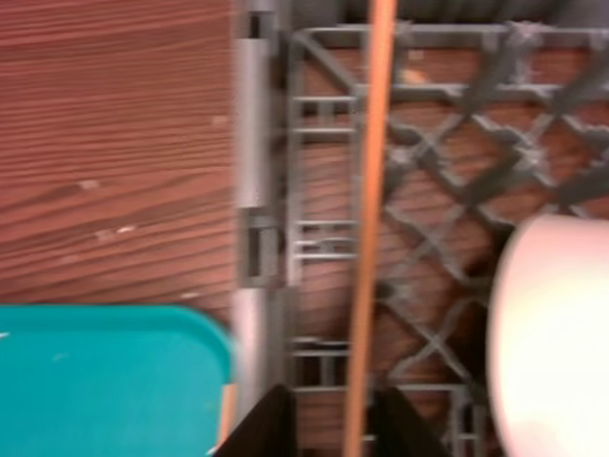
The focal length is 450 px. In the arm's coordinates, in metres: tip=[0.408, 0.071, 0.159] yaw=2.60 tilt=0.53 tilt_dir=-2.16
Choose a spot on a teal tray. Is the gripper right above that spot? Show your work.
Teal tray: pixel (59, 397)
Going straight down, the gripper lands at: (325, 334)
Gap right in the picture ≈ -0.151 m
Gap up in the picture ≈ -0.037 m
Picture right, in the arm's axes = (cos(yaw), sin(yaw)) = (cos(2.60), sin(2.60)) = (-0.857, 0.516)
Picture up, in the arm's axes = (-sin(yaw), cos(yaw)) = (-0.516, -0.857)
Move = gap right · picture right + gap up · picture up = -0.151 · (-0.857, 0.516) + (-0.037) · (-0.516, -0.857) = (0.148, -0.046) m
Goal = tip + move = (0.408, 0.071) + (0.148, -0.046) = (0.556, 0.025) m
Length of the move = √(0.148² + (-0.046)²) = 0.155 m
Lined up (within 0.02 m)? 0.155 ≥ 0.02, so no
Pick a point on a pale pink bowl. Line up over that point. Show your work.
Pale pink bowl: pixel (586, 387)
Going straight down, the gripper lands at: (325, 334)
Gap right in the picture ≈ 0.087 m
Gap up in the picture ≈ -0.006 m
Picture right, in the arm's axes = (cos(yaw), sin(yaw)) = (cos(2.60), sin(2.60)) = (-0.857, 0.516)
Picture up, in the arm's axes = (-sin(yaw), cos(yaw)) = (-0.516, -0.857)
Move = gap right · picture right + gap up · picture up = 0.087 · (-0.857, 0.516) + (-0.006) · (-0.516, -0.857) = (-0.071, 0.050) m
Goal = tip + move = (0.408, 0.071) + (-0.071, 0.050) = (0.337, 0.121) m
Length of the move = √((-0.071)² + 0.050²) = 0.087 m
Lined up before moving (within 0.02 m)? 0.087 ≥ 0.02, so no
